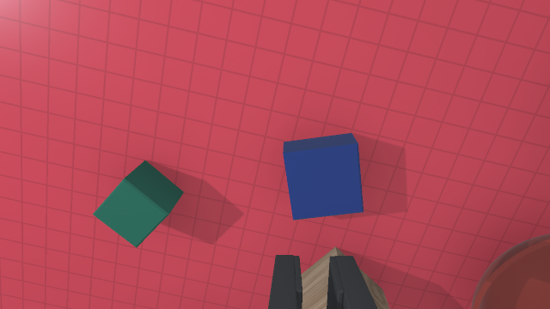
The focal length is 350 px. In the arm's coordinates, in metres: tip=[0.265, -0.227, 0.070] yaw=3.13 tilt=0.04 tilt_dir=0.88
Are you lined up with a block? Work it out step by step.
Block: at (323, 176)
Where the gripper would land: (304, 188)
Error right in the image ≈ 0.009 m
Error up in the image ≈ 0.006 m
Image right, in the arm's axes = (cos(yaw), sin(yaw)) = (cos(3.13), sin(3.13)) = (-1.000, 0.012)
Image up, in the arm's axes = (-sin(yaw), cos(yaw)) = (-0.012, -1.000)
Move = error right · image right + error up · image up = 0.009 · (-1.000, 0.012) + 0.006 · (-0.012, -1.000) = (-0.009, -0.006) m
Goal = tip + move = (0.265, -0.227) + (-0.009, -0.006) = (0.256, -0.233) m
Distance to move = √((-0.009)² + (-0.006)²) = 0.011 m
Lined up (within 0.02 m)? 0.011 < 0.02, so yes
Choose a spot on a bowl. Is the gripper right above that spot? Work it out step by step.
Bowl: at (517, 279)
Where the gripper would land: (304, 188)
Error right in the image ≈ 0.117 m
Error up in the image ≈ -0.058 m
Image right, in the arm's axes = (cos(yaw), sin(yaw)) = (cos(3.13), sin(3.13)) = (-1.000, 0.012)
Image up, in the arm's axes = (-sin(yaw), cos(yaw)) = (-0.012, -1.000)
Move = error right · image right + error up · image up = 0.117 · (-1.000, 0.012) + (-0.058) · (-0.012, -1.000) = (-0.116, 0.059) m
Goal = tip + move = (0.265, -0.227) + (-0.116, 0.059) = (0.149, -0.168) m
Distance to move = √((-0.116)² + 0.059²) = 0.130 m
Lined up (within 0.02 m)? 0.130 ≥ 0.02, so no
